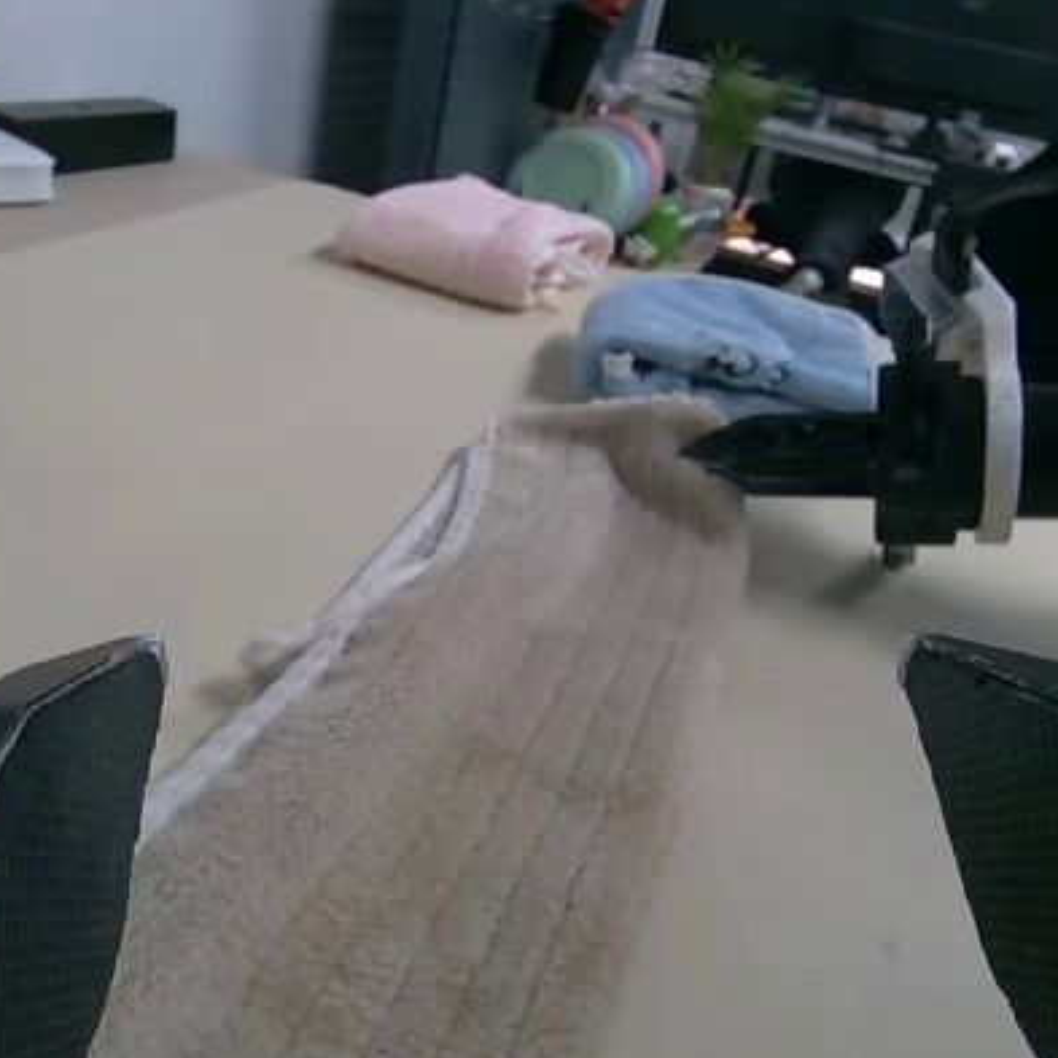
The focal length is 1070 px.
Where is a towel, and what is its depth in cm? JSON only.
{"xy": [456, 238], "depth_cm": 63.4}
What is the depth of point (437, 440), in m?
0.45
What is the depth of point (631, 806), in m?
0.27
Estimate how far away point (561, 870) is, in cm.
24.1
